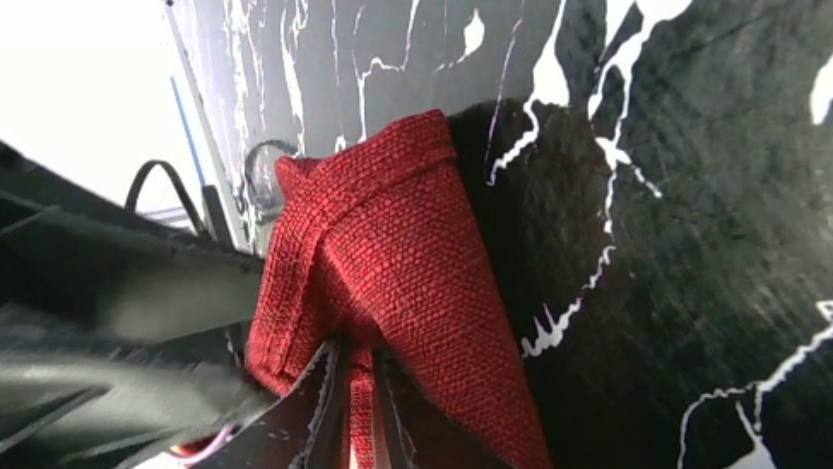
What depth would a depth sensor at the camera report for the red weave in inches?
4.2
